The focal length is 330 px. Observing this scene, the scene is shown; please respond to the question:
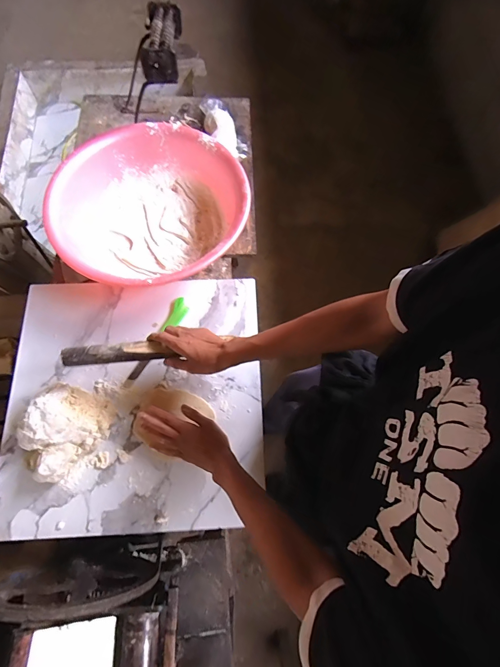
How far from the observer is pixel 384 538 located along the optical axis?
302 millimetres

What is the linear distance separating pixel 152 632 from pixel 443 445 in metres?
0.564

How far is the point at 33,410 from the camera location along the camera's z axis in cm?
58.4

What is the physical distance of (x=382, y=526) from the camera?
31.4 cm

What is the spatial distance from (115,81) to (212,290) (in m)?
1.979

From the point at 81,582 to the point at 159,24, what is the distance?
1.056 m

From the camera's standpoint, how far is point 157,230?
789 millimetres

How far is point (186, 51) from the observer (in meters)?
2.081

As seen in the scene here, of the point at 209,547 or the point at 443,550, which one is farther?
the point at 209,547

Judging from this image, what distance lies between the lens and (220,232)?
0.775 meters

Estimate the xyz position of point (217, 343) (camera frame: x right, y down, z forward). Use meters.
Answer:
(-0.055, 0.017, 0.570)

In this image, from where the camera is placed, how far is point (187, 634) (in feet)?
2.332

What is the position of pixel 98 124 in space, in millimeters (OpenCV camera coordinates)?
(-413, -571, 906)

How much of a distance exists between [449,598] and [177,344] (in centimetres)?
45.9

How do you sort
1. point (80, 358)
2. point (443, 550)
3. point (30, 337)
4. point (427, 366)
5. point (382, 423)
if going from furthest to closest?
point (30, 337)
point (80, 358)
point (382, 423)
point (427, 366)
point (443, 550)

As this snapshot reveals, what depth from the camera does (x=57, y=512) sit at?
59.1 centimetres

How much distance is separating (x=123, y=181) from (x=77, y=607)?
2.738ft

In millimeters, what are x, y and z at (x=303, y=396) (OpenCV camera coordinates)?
(105, 124, 650)

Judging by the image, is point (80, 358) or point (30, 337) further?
point (30, 337)

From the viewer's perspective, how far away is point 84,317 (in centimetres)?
70.5

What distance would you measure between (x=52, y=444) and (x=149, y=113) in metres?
0.880

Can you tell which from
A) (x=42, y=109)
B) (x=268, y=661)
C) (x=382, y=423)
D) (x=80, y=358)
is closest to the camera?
(x=382, y=423)

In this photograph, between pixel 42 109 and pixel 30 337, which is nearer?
pixel 30 337
